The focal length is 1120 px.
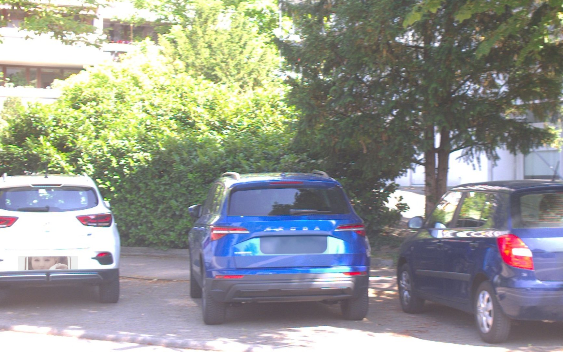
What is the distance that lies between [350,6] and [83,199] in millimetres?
6777

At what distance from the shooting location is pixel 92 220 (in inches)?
527

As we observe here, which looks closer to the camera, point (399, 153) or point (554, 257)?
point (554, 257)

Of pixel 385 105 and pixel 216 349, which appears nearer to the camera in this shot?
pixel 216 349

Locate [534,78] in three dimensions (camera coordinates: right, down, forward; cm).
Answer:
(373, -143, 1644)

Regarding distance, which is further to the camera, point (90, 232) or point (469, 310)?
point (90, 232)

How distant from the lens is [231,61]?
4322 centimetres

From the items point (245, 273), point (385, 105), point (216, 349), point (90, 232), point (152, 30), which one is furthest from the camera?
point (152, 30)

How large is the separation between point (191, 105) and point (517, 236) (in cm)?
1443

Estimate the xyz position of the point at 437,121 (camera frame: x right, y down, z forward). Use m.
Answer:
(2.29, -0.80, 16.39)

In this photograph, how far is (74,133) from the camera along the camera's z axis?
73.5ft

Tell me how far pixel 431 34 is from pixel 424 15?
0.40m

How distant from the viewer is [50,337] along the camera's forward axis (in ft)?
36.7

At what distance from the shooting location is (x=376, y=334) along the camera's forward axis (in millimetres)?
11083

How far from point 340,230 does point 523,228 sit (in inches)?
84.0

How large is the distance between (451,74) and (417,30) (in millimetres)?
768

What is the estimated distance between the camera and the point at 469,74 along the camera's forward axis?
15.7m

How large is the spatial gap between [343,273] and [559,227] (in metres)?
2.20

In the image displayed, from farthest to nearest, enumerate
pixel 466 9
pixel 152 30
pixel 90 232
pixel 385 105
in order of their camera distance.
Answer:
pixel 152 30 → pixel 385 105 → pixel 466 9 → pixel 90 232

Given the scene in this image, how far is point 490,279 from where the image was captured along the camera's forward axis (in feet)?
34.6

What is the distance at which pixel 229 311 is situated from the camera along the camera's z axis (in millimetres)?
11695

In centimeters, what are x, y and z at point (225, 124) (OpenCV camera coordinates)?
(-116, -105, 2315)

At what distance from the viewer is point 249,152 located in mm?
19674
